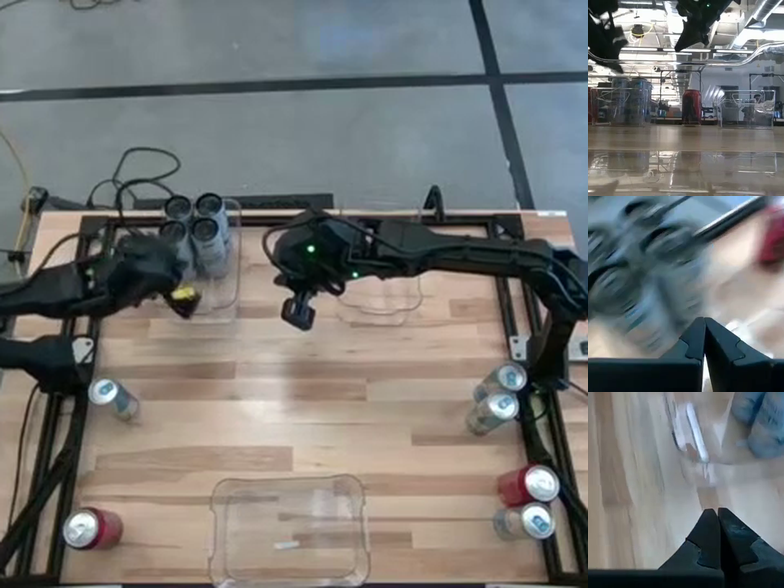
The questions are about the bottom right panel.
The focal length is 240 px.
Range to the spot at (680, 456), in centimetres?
36.3 cm
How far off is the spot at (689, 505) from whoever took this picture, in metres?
0.337 m
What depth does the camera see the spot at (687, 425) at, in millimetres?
381 mm
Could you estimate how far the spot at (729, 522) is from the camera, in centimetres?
8.9 cm
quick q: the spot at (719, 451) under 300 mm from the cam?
No
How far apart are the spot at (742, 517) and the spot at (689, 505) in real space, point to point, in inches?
2.9 in
